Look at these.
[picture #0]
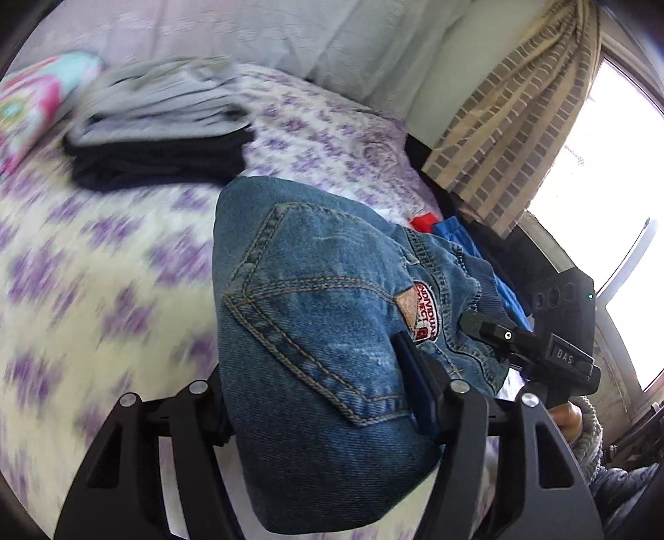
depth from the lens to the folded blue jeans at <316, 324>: 7.9 cm
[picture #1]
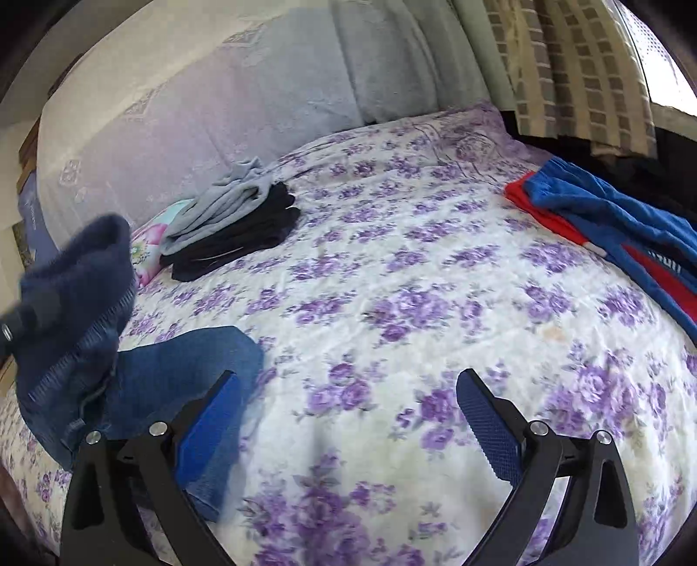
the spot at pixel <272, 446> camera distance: 13.6 cm
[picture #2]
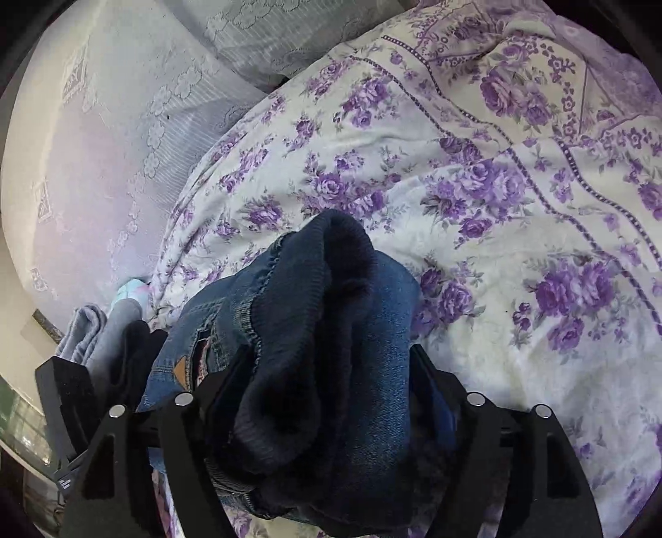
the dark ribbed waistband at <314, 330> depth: 7.4 cm
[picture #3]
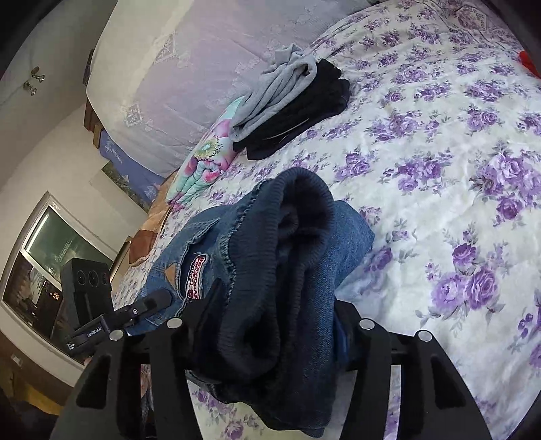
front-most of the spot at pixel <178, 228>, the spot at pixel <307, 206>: the spot at pixel <307, 206>
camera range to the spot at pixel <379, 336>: 6.5 cm
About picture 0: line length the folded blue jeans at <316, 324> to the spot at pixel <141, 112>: 30.4 cm
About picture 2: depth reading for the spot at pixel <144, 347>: 23.9 cm
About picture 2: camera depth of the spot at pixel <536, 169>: 10.5 cm
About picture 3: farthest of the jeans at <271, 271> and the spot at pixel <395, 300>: the spot at pixel <395, 300>
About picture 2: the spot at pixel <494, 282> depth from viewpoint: 10.3 cm
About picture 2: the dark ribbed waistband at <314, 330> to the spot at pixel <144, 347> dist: 28.5 cm
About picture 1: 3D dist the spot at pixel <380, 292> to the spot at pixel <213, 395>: 18.1 cm
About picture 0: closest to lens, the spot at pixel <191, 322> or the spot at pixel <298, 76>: the spot at pixel <191, 322>
